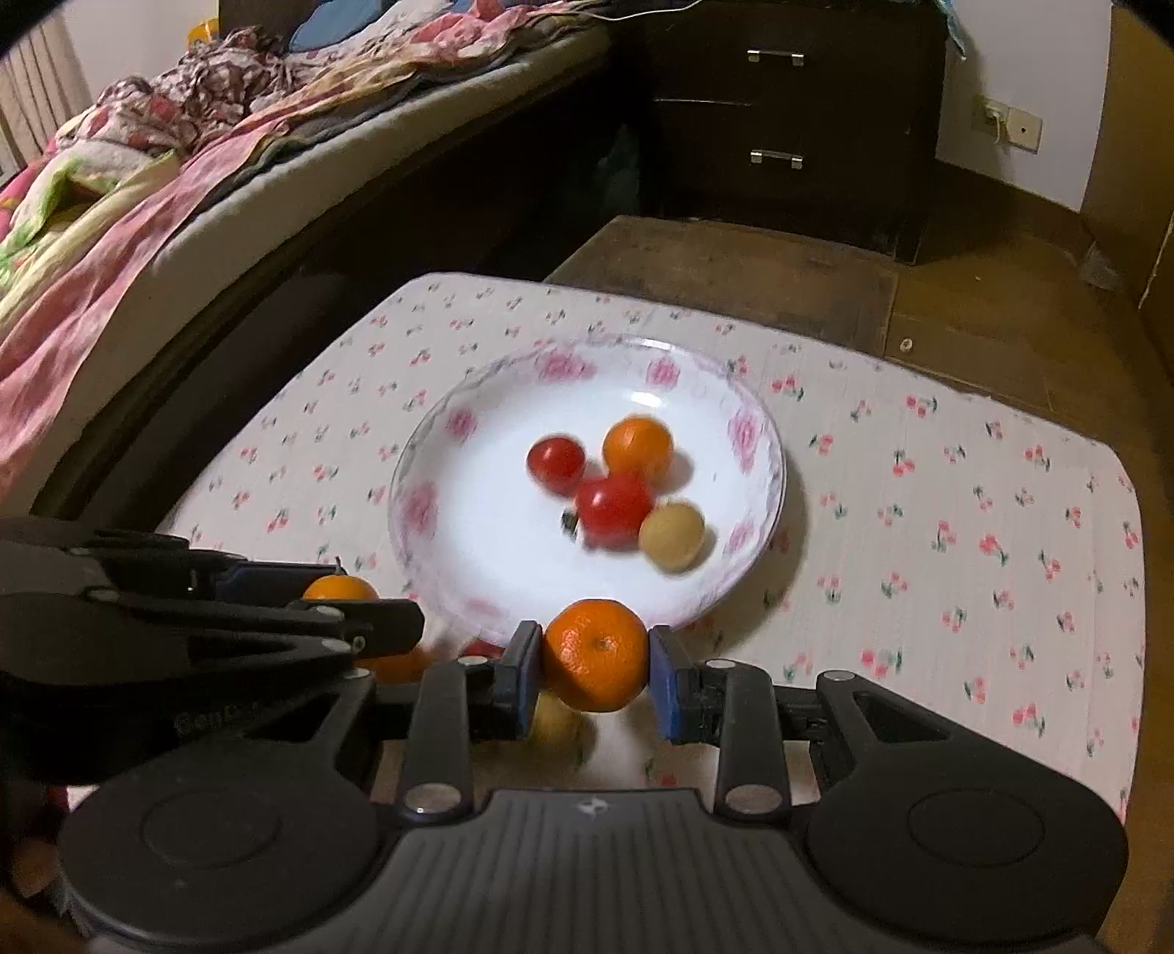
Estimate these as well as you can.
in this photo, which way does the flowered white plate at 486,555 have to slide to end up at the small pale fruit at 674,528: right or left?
right

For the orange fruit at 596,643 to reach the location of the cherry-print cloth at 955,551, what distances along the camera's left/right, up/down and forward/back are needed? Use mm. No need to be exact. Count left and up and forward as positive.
[-177, 14, 87]

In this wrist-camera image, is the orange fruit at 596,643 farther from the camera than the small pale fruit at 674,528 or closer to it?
closer

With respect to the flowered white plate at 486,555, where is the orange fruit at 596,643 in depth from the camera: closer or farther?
closer

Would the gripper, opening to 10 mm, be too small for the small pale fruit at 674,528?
yep

